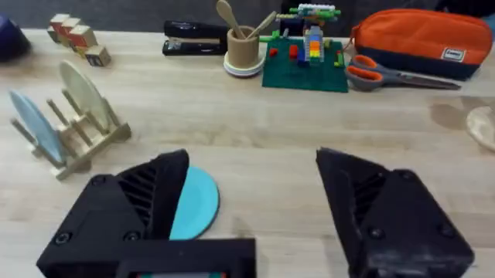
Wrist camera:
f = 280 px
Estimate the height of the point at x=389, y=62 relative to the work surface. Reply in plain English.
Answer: Relative to the work surface, the height of the point at x=389, y=62 is 1.6 centimeters.
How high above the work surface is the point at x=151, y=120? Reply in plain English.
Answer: The point at x=151, y=120 is 0.0 centimeters above the work surface.
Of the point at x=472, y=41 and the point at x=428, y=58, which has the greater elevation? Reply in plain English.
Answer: The one that's higher is the point at x=472, y=41.
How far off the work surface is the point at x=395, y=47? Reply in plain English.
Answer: Relative to the work surface, the height of the point at x=395, y=47 is 4.5 centimeters.
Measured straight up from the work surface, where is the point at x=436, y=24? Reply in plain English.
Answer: Measured up from the work surface, the point at x=436, y=24 is at 9.0 centimeters.
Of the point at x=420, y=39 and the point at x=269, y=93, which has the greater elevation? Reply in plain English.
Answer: The one that's higher is the point at x=420, y=39.
